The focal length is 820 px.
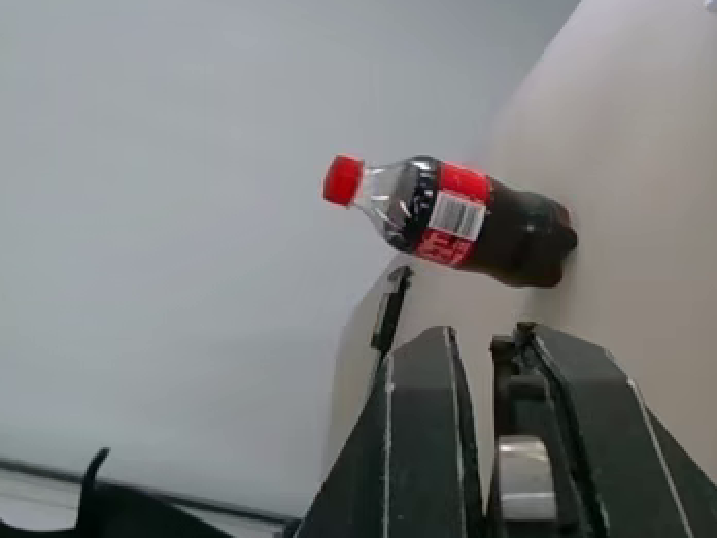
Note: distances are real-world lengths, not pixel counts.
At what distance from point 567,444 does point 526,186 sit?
0.52m

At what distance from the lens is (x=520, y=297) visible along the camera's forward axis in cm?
52.7

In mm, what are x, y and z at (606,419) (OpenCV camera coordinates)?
(22, 13, 70)

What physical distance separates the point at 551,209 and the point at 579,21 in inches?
6.37

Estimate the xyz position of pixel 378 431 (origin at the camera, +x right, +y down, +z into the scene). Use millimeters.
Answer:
(2, 15, 72)

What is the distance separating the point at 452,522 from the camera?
6.2 centimetres

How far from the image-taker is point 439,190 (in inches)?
18.11

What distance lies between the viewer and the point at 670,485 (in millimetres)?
65

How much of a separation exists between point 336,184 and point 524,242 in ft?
0.37

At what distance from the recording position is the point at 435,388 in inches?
3.00

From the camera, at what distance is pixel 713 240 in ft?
1.17

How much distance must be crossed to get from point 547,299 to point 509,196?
0.07 metres

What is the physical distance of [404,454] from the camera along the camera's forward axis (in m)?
0.07

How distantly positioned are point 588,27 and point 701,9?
0.438 ft

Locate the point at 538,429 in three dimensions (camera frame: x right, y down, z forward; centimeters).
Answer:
(1.7, 1.5, 7.3)

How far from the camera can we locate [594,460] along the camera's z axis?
0.07m

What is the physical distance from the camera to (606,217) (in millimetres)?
454

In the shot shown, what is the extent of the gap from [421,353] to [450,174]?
1.289 feet
